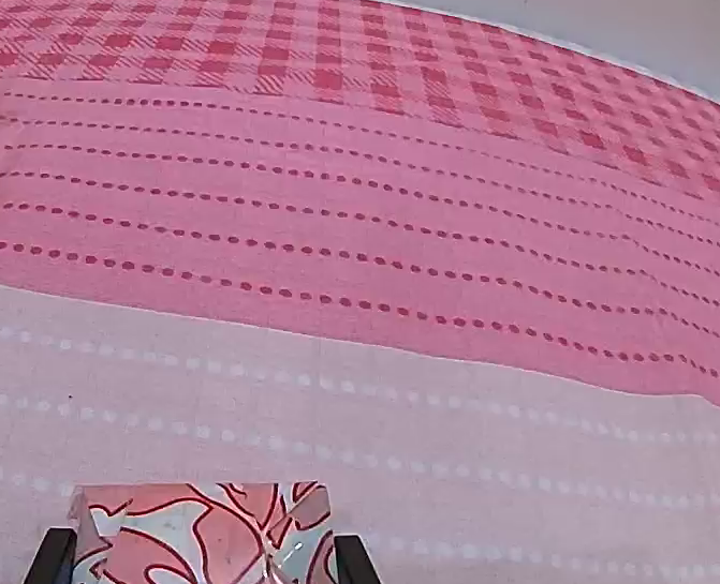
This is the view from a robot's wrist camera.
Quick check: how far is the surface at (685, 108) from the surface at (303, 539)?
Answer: 39.0cm
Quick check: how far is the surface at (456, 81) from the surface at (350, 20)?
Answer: 8.2cm
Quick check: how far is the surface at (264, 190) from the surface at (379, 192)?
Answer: 3.9cm
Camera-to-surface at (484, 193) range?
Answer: 23.6cm
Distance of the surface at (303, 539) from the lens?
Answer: 10.2cm
